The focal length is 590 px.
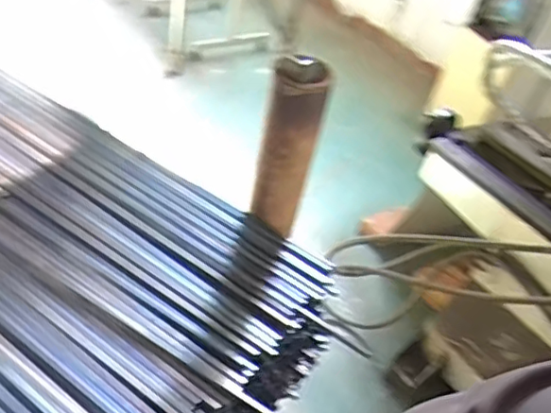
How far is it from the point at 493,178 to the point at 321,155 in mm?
1009

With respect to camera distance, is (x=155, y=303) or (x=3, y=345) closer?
(x=3, y=345)

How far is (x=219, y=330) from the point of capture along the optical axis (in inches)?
31.08

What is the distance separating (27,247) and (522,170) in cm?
130.3

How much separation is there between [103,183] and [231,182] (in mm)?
996

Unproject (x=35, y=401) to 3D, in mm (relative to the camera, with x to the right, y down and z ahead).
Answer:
(-269, 218, 653)

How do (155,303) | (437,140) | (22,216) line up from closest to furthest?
(155,303)
(22,216)
(437,140)

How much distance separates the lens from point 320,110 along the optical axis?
827 mm

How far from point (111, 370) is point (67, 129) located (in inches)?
20.56

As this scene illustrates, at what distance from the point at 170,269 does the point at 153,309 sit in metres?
0.08

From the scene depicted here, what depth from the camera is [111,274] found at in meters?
0.83

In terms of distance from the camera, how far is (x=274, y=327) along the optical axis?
81.1cm

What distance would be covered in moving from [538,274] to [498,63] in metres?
0.70

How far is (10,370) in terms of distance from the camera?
26.74 inches

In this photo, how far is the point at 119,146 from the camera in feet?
3.46

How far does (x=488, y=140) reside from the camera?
1.72 meters

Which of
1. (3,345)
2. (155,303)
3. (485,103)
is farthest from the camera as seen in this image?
(485,103)

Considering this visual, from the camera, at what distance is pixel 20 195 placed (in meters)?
0.93

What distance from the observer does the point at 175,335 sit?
2.509 feet

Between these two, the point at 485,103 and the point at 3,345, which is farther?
the point at 485,103

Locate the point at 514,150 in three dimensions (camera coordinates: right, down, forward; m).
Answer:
(0.682, -0.159, 1.707)

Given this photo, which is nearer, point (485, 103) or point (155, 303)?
point (155, 303)

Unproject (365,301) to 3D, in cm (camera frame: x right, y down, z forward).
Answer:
(27.6, 29.0, 181.9)
